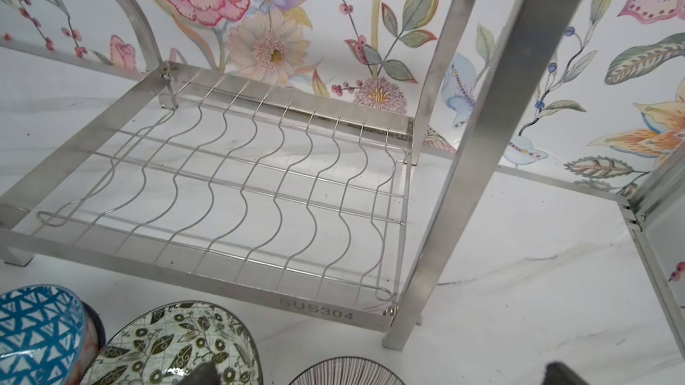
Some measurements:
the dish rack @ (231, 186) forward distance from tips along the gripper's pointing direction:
0.321 meters
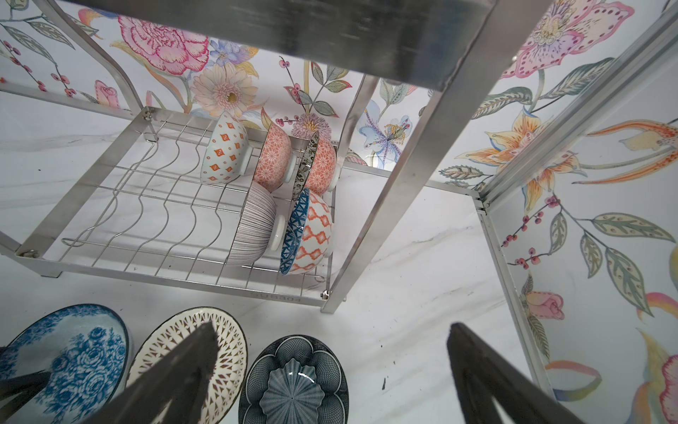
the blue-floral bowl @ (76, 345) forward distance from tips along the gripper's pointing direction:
0.116 meters
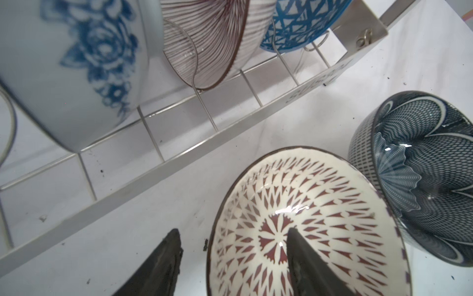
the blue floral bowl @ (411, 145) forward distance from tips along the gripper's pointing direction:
0.078 meters
